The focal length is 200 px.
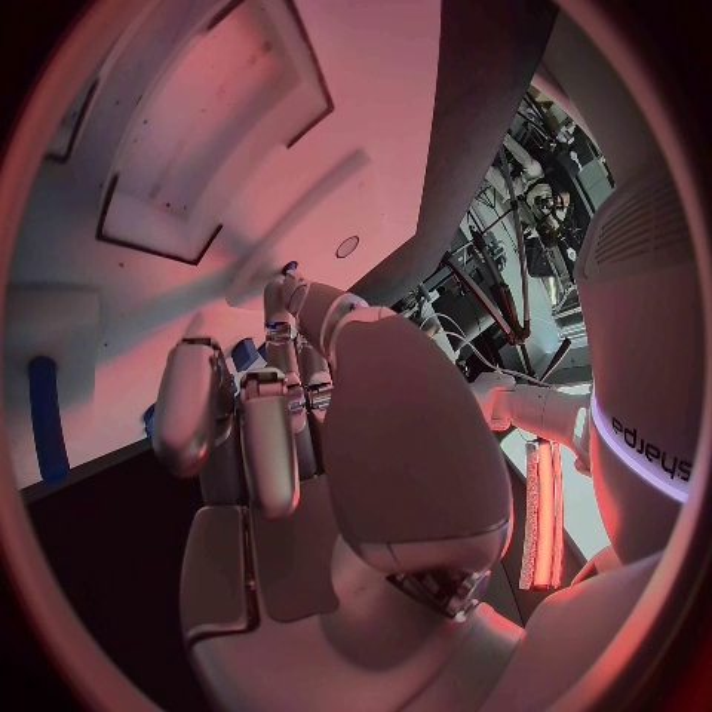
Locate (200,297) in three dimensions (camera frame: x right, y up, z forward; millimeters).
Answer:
(-90, 28, 99)

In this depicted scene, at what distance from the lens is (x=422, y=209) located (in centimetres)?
19.2

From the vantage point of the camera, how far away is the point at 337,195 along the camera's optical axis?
0.097m

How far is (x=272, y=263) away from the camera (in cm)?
11.2

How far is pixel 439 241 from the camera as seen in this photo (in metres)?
0.336

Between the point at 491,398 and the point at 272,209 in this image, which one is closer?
the point at 272,209

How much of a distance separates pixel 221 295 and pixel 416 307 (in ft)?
4.808

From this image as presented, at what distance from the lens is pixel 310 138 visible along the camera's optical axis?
0.065 metres

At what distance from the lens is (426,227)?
24.4 cm

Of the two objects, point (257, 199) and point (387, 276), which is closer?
point (257, 199)

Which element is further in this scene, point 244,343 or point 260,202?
point 244,343

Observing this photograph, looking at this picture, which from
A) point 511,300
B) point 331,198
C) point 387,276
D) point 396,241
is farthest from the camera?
point 511,300

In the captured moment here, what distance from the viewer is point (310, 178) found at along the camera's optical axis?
0.275ft

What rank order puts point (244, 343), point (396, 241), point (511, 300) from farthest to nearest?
point (511, 300) → point (396, 241) → point (244, 343)

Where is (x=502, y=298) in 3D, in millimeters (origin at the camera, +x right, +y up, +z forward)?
(535, 158, 571)

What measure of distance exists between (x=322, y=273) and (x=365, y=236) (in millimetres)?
45

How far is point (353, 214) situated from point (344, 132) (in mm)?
51

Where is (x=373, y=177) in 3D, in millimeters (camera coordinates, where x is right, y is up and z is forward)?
(14, 85, 100)

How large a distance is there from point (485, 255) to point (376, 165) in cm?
68.3

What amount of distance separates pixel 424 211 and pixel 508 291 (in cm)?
54.6

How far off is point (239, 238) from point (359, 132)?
0.074 metres

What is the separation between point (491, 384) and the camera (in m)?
0.413

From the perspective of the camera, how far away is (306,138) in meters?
0.064
